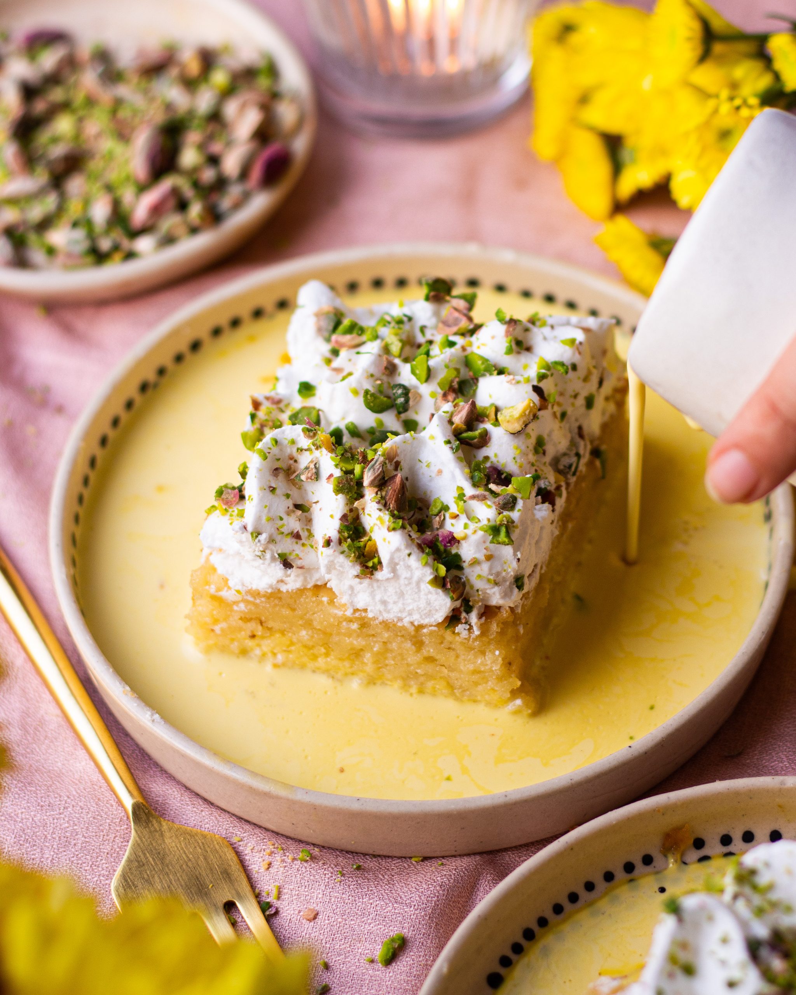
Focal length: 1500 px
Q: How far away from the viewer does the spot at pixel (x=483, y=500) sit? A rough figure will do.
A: 312 mm
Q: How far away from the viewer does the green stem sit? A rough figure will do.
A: 363 mm
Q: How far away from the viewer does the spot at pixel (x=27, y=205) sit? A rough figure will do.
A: 432 mm
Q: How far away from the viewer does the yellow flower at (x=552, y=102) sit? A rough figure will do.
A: 415 mm
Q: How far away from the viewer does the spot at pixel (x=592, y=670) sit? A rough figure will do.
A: 330 mm
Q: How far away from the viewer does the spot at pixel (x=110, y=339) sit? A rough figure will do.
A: 422 mm
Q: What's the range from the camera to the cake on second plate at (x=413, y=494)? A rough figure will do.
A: 320 mm
